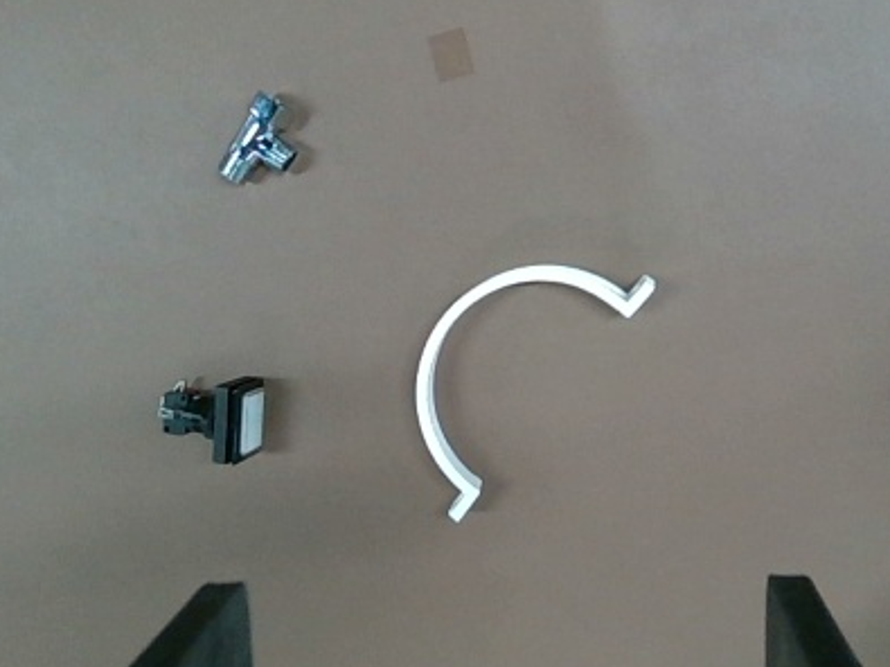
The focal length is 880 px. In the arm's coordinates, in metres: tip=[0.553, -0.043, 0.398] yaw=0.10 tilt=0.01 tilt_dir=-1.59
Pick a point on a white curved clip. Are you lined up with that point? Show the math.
White curved clip: at (539, 273)
Spot straight below the gripper: (553, 300)
Offset right in the picture ~ -0.008 m
Offset up in the picture ~ 0.018 m
Picture right, in the arm's axes = (cos(yaw), sin(yaw)) = (cos(0.10), sin(0.10)) = (0.995, 0.100)
Picture up, in the arm's axes = (-sin(yaw), cos(yaw)) = (-0.100, 0.995)
Move = offset right * picture right + offset up * picture up = -0.008 * (0.995, 0.100) + 0.018 * (-0.100, 0.995) = (-0.010, 0.017) m
Target = tip + move = (0.553, -0.043) + (-0.010, 0.017) = (0.543, -0.026) m
Distance to move = sqrt((-0.010)**2 + 0.017**2) = 0.01972 m
Lined up (within 0.02 m)? 0.01972 < 0.02, so yes
